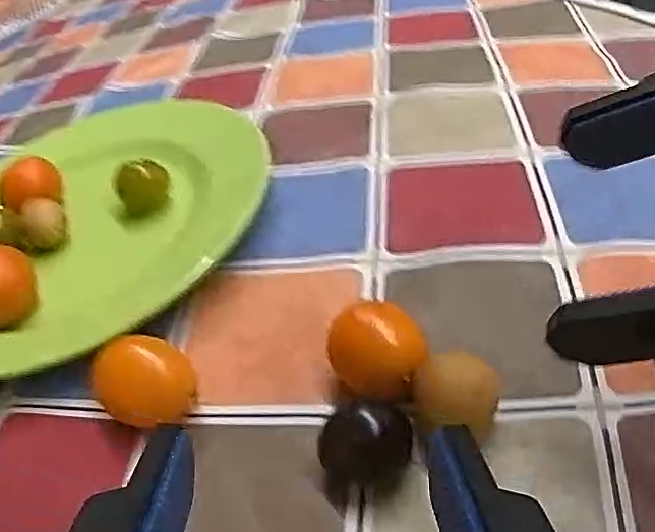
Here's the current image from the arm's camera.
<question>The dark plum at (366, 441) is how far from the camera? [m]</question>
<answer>0.174 m.</answer>
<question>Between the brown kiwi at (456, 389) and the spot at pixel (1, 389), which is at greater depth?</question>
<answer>The spot at pixel (1, 389).</answer>
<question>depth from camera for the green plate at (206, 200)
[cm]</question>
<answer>29.7 cm.</answer>
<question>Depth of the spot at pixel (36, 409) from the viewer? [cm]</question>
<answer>22.9 cm.</answer>
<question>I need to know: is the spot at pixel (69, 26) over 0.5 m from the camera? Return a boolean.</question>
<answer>True</answer>
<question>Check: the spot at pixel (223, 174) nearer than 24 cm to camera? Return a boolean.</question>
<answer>False</answer>
